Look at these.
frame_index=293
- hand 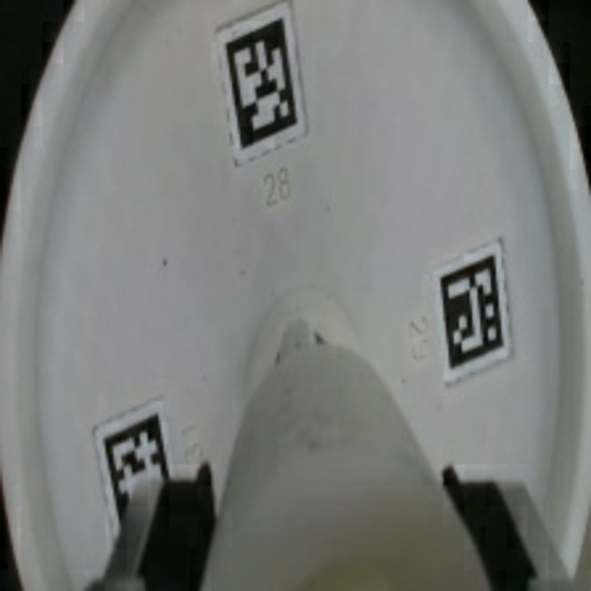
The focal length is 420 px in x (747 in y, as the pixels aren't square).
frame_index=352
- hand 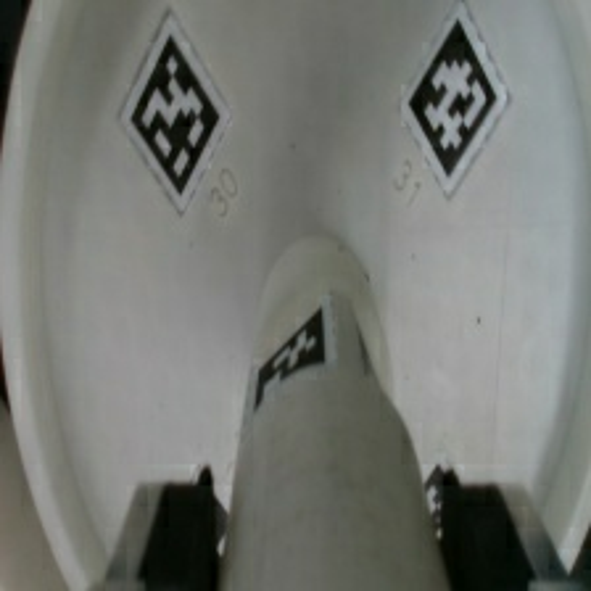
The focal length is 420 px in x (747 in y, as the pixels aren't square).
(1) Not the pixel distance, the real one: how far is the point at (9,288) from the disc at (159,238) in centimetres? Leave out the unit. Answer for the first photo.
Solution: 5
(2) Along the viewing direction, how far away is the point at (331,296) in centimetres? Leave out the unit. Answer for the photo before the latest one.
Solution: 15
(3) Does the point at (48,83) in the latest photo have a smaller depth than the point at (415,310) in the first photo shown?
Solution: yep
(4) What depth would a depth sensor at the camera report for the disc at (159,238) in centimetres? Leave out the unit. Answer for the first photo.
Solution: 14
